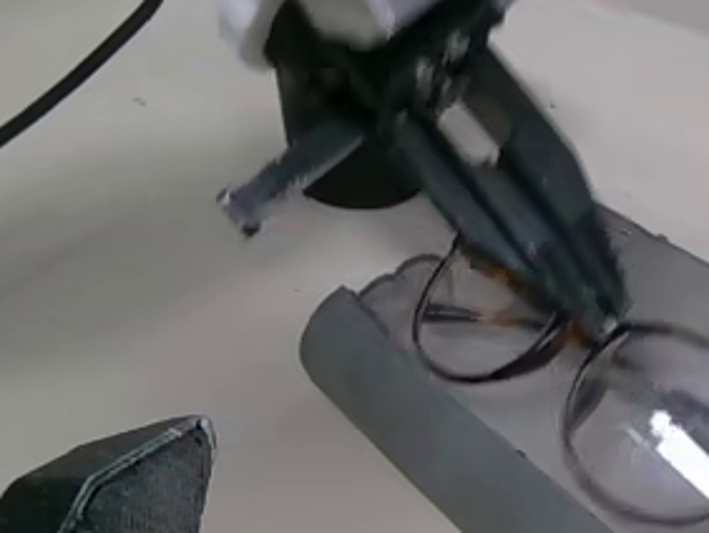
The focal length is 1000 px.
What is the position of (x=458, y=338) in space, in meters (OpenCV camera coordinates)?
(0.030, 0.021, 0.282)

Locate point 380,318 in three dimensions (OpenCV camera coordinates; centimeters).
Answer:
(0.8, 1.5, 28.4)

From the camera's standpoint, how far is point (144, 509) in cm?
8.4

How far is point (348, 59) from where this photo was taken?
0.808 feet

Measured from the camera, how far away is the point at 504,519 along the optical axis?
0.238 m

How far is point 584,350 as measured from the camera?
0.277 metres

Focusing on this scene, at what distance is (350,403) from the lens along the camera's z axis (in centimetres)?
28.6

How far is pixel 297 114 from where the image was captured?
11.34 inches

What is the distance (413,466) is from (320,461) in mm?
29

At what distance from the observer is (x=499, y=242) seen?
267 millimetres

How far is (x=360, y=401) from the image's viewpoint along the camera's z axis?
28.2cm

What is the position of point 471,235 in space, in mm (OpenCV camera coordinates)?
(32, -8, 267)

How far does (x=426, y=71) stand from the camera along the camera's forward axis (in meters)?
0.245
